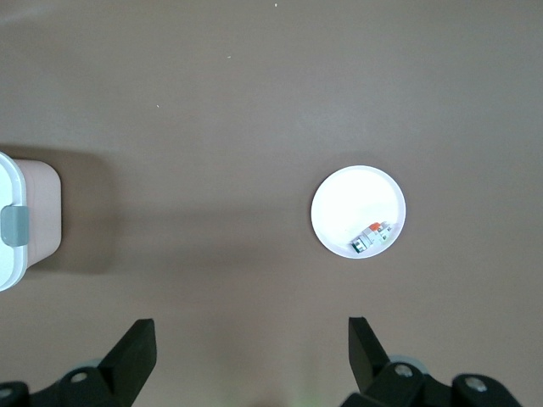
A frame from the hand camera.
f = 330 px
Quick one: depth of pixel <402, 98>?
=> Approximately 62.4 cm
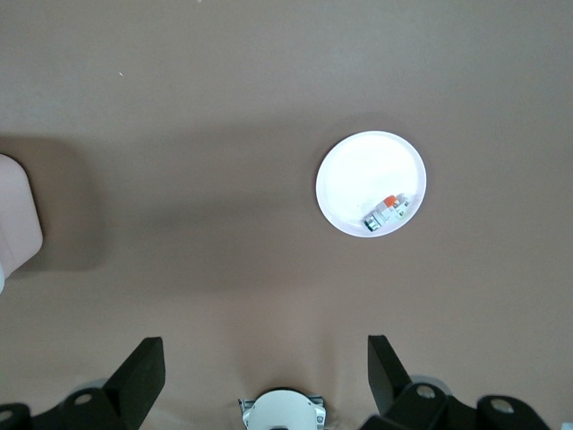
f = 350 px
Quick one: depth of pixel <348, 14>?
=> Approximately 50.8 cm
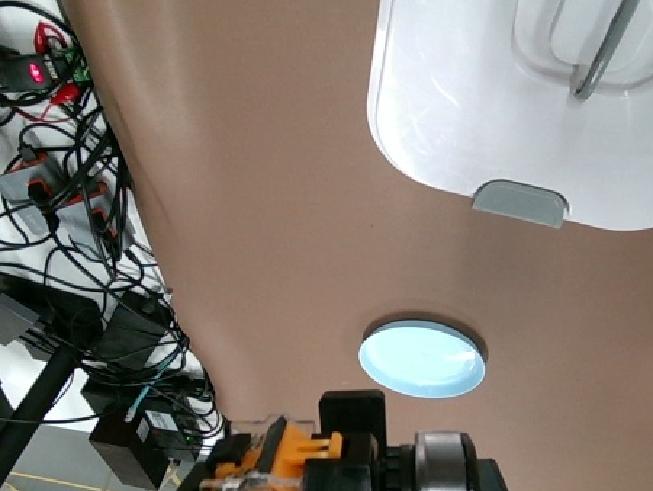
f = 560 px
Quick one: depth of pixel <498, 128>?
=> Approximately 34.9 cm
